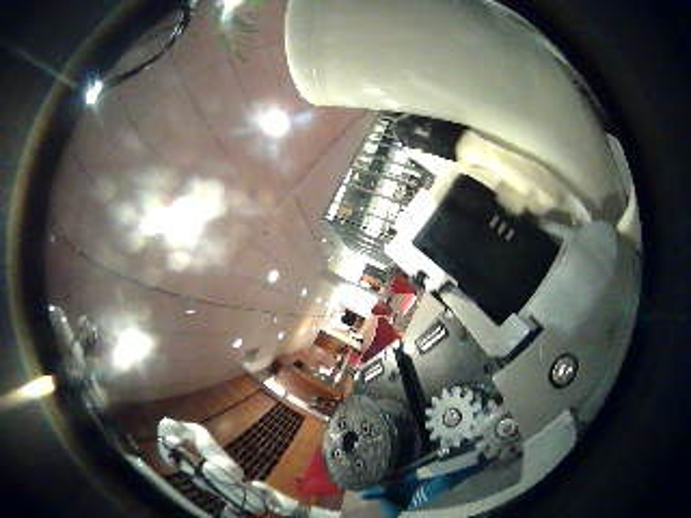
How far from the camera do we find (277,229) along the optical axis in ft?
10.288

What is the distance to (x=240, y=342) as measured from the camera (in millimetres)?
3146

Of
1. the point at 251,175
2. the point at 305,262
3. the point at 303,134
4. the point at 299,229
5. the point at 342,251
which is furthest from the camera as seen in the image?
the point at 342,251

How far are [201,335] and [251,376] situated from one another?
278.4cm

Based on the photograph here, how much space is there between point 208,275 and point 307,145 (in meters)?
2.925

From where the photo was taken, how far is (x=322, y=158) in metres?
3.441

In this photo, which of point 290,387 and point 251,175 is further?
point 290,387

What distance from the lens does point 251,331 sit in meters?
3.427

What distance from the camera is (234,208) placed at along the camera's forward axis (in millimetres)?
2087

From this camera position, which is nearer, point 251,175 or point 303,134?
point 251,175

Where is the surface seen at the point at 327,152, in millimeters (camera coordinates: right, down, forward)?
(-396, -2425, 3481)

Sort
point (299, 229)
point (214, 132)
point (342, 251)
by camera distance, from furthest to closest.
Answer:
point (342, 251), point (299, 229), point (214, 132)

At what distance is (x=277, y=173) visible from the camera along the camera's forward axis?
2.549 metres

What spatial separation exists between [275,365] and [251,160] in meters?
6.317

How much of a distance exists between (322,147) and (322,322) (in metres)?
6.373

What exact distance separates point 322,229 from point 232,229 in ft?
9.257

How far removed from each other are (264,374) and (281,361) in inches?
35.77

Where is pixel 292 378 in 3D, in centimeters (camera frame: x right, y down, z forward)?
(-174.0, 421.0, 459.4)

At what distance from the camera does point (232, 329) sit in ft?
9.222

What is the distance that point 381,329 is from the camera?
1.509 meters

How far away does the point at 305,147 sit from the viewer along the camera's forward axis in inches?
111.27

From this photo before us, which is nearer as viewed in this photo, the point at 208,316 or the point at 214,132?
the point at 214,132

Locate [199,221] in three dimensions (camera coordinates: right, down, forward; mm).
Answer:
(-1868, -436, 1667)
